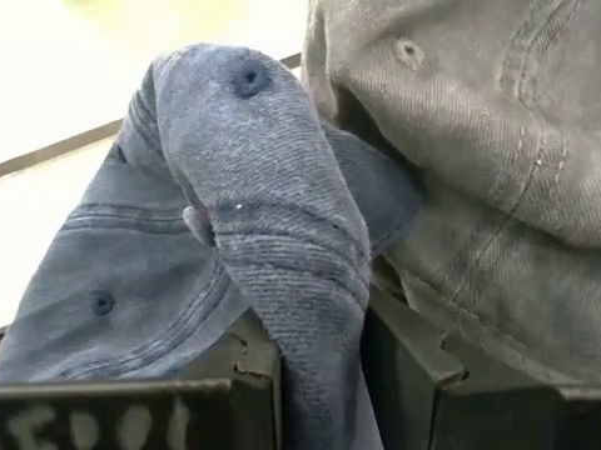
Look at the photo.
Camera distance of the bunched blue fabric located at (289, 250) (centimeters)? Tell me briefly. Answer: It's roughly 8.1 centimeters from the lens.
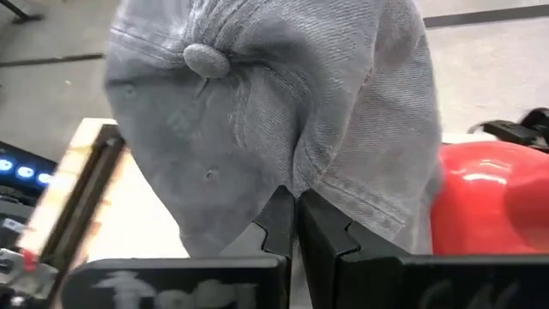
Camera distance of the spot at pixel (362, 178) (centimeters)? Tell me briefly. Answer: It's roughly 11.4 centimeters from the lens.
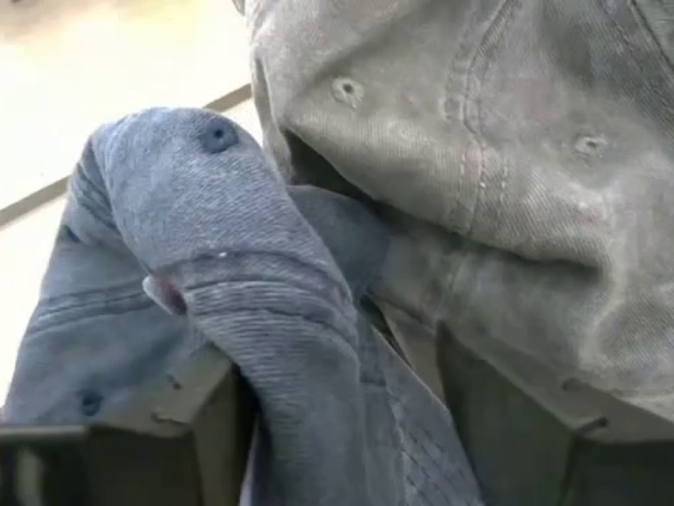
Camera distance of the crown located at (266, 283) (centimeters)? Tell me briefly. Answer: It's roughly 8.6 centimeters from the lens.
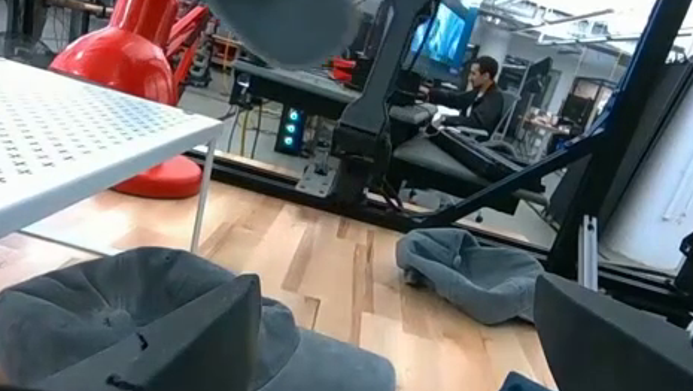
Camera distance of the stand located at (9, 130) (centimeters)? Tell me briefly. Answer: It's roughly 27.2 centimeters from the lens.
